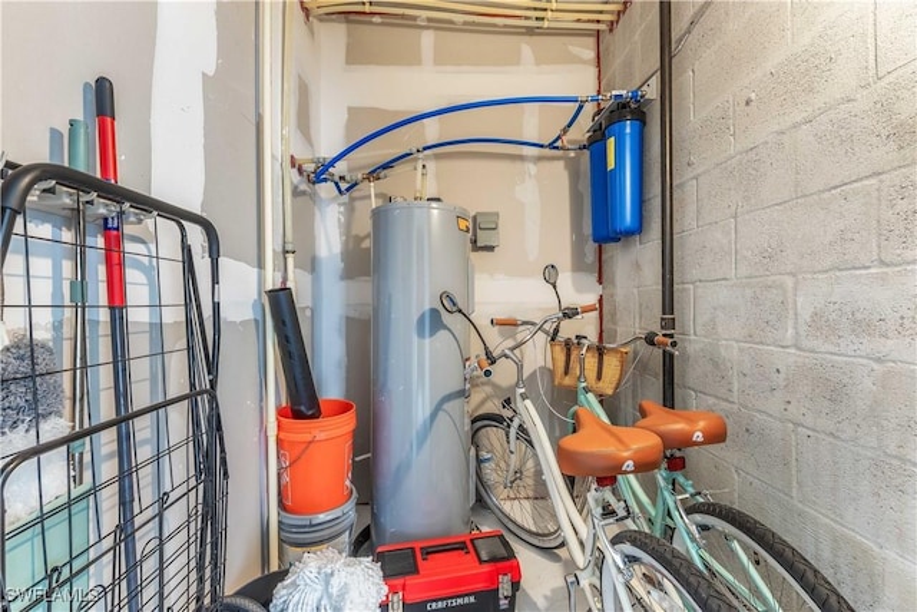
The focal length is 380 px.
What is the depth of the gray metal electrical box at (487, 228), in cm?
195.6
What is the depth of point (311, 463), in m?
1.267
